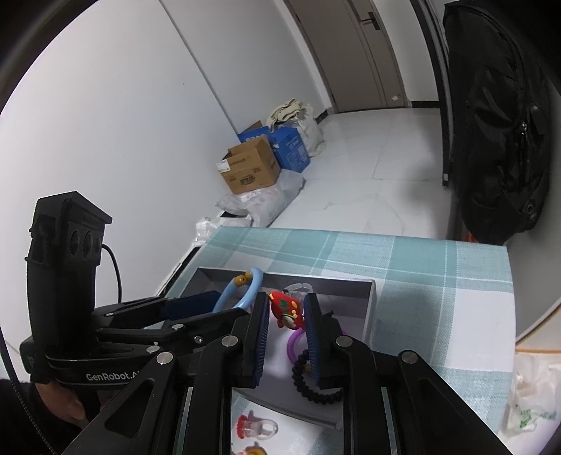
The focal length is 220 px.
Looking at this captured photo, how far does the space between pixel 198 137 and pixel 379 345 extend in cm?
119.4

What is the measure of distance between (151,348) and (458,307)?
0.727 feet

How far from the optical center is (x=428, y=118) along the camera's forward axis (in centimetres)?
129.2

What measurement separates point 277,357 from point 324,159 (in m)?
1.38

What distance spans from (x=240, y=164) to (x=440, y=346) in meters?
1.06

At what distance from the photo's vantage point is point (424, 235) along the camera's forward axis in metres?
0.67

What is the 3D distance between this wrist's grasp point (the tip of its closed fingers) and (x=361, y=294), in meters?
0.06

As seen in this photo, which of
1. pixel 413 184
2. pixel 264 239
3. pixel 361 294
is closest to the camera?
pixel 361 294

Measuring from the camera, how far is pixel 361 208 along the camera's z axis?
906 mm

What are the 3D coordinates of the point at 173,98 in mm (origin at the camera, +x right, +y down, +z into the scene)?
(-574, -740, 807)

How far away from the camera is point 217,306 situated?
176 millimetres

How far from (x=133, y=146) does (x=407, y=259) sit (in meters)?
1.07

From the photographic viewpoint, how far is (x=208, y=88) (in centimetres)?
95.3

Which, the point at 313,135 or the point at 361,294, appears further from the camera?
the point at 313,135

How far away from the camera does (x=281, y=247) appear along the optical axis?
288 millimetres

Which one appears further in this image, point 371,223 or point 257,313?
point 371,223

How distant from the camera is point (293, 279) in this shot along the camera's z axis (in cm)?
16.7

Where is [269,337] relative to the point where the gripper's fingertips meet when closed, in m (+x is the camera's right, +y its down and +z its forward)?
(-0.017, 0.056, 0.067)

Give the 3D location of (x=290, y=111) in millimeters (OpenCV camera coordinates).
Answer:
(31, -812, 1152)

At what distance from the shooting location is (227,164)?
1019mm

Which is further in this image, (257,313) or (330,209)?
(330,209)

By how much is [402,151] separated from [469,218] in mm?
1026

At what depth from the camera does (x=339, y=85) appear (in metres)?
1.78

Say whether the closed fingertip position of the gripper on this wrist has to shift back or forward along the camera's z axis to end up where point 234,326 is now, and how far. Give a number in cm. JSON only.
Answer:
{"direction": "back", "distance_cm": 3.9}

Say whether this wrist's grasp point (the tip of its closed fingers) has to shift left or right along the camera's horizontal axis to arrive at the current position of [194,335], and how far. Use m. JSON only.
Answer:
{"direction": "left", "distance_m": 0.052}

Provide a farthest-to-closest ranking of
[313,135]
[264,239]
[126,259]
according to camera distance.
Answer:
[313,135]
[126,259]
[264,239]

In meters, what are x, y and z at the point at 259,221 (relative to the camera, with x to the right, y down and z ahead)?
(-0.120, -0.100, 1.002)
